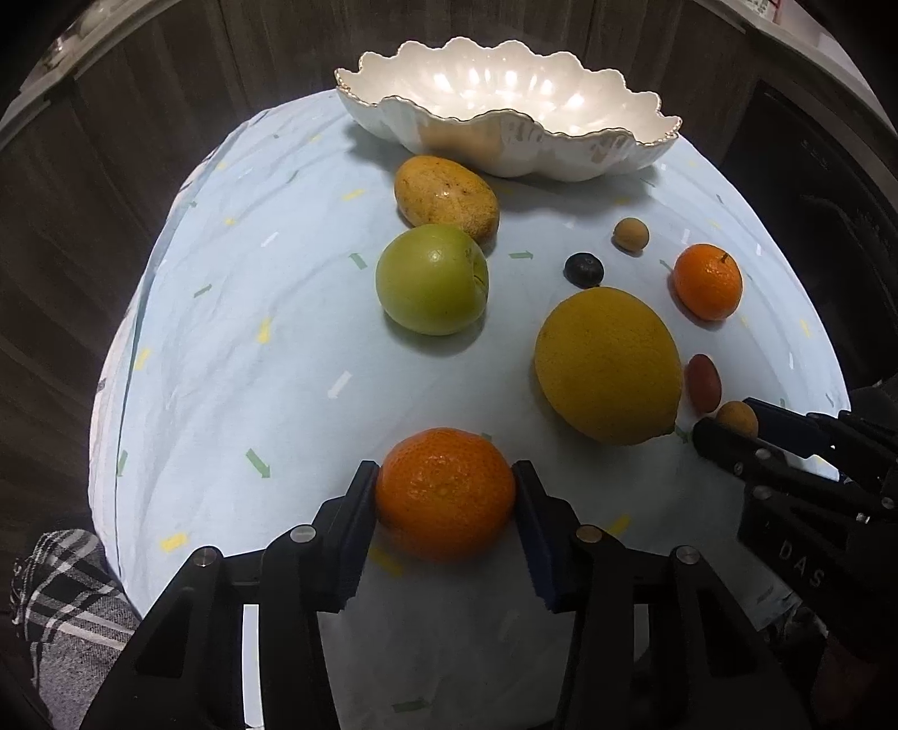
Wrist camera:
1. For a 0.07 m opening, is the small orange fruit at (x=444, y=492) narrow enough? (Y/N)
Y
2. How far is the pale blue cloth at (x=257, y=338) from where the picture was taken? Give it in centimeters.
15.0
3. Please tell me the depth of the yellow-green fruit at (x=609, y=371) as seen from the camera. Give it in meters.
0.099
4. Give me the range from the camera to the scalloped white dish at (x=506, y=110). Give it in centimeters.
12.7
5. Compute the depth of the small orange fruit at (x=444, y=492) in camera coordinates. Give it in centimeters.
9.3
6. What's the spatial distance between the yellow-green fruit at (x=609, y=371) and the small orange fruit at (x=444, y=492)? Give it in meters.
0.062
